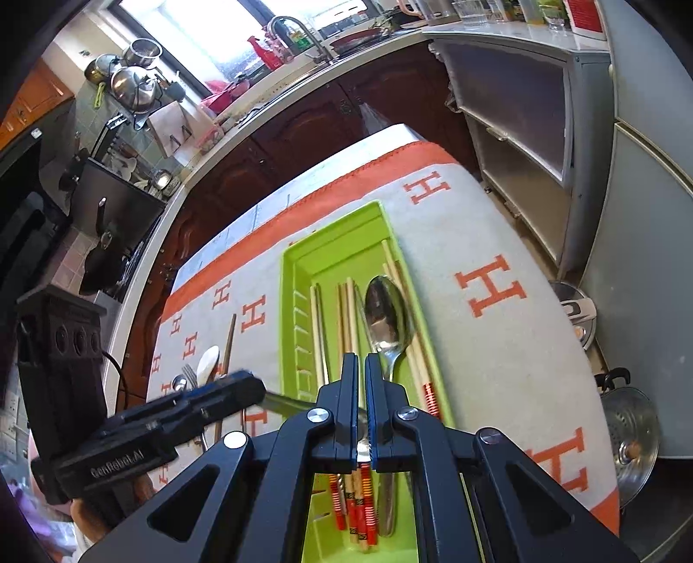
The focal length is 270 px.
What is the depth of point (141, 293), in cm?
56.6
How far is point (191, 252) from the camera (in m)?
0.827
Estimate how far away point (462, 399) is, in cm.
16.8
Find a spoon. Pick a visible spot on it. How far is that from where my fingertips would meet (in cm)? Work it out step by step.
Where the fingertips would meet: at (360, 370), depth: about 12.9 cm
Spoon: at (386, 309), depth: about 19.9 cm
Ahead = object depth - fingertip depth = 19.9 - 12.9 = 7.0 cm
Right of the fingertips: about 2.0 cm
Down from the fingertips: about -2.7 cm
Straight-line distance = sqrt(ahead^2 + right^2 + down^2) = sqrt(7.0^2 + 2.0^2 + (-2.7)^2) = 7.8 cm
